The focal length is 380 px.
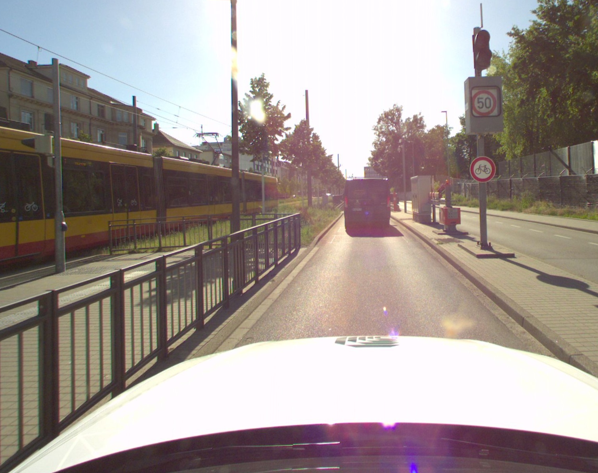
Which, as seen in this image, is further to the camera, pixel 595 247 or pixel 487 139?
pixel 487 139

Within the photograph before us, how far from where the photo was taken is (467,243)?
8.84 m

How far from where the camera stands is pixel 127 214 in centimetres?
1394

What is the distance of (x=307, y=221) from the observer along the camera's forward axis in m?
15.6

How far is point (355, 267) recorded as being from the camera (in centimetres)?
766

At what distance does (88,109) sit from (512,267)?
205 ft

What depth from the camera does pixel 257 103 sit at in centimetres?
1340

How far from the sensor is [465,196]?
38737 mm

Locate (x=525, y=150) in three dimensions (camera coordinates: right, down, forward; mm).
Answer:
(29202, -10670, 44152)

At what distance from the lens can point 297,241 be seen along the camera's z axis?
417 inches

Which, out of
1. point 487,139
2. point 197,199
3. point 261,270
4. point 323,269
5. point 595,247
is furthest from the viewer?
point 487,139

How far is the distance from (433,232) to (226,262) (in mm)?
8708

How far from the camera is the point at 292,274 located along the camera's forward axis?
731 cm

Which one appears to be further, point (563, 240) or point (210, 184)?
point (210, 184)

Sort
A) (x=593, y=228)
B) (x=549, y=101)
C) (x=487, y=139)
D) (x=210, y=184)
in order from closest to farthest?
(x=593, y=228) → (x=210, y=184) → (x=549, y=101) → (x=487, y=139)

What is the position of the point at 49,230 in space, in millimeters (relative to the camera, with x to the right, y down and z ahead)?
(-6077, -217, 10749)

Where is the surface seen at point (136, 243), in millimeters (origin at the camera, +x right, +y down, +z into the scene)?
(-5056, 166, 13415)

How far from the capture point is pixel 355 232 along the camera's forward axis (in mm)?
14155

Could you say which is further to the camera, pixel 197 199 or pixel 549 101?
pixel 549 101

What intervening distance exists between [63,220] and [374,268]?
8.50 meters

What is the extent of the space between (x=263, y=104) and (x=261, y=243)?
8345 millimetres

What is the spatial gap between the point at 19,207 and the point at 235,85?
6.77 meters

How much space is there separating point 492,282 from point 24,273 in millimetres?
9110
